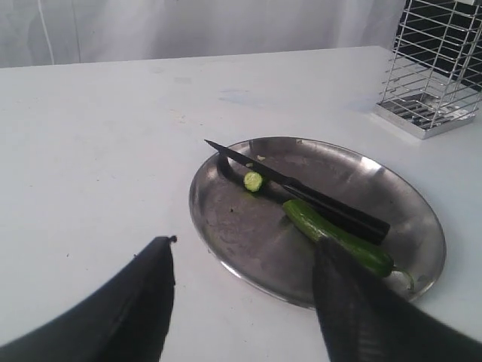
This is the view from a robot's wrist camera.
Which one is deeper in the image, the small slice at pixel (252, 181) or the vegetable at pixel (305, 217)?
small slice

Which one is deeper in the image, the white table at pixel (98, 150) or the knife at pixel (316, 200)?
white table

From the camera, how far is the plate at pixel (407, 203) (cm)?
38.6

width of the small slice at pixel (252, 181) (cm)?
2.1

